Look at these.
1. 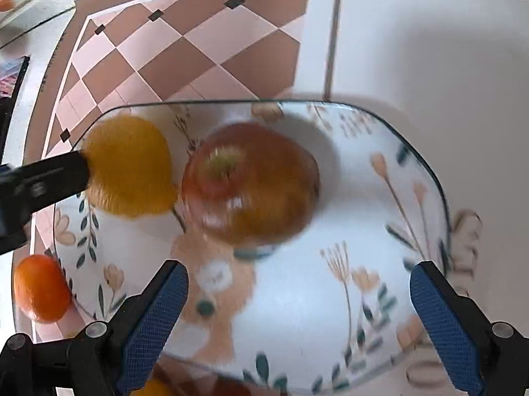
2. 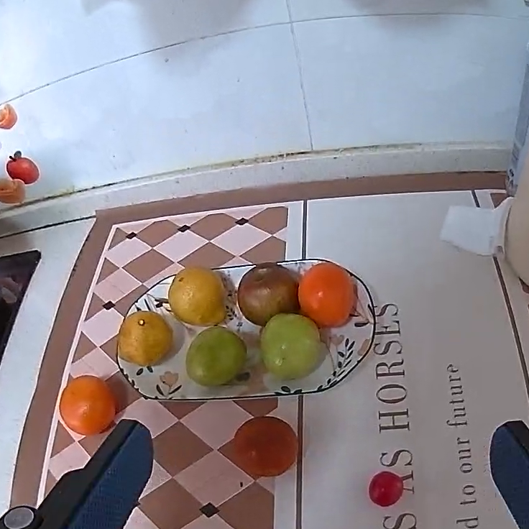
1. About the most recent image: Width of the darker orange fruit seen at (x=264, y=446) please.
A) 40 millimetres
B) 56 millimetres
B)
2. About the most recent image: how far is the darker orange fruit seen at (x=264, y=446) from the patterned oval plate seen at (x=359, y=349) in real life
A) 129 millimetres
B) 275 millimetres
A)
